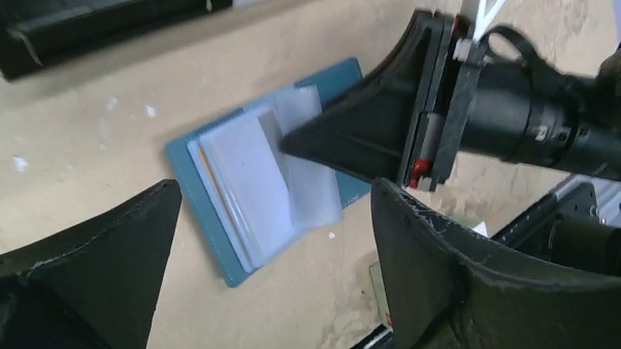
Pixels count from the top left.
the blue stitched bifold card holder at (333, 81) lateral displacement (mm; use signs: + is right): +37
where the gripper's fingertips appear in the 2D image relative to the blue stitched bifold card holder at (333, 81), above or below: below
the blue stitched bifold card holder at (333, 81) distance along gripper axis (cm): 14.3
